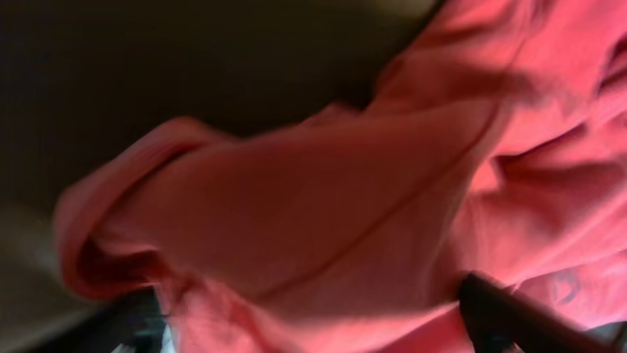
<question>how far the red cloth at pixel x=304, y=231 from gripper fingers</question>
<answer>It's 0.019 metres.</answer>
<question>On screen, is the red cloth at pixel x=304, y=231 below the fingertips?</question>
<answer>No.</answer>
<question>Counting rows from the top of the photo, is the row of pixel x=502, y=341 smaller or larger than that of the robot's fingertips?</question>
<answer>The row number is larger for pixel x=502, y=341.</answer>
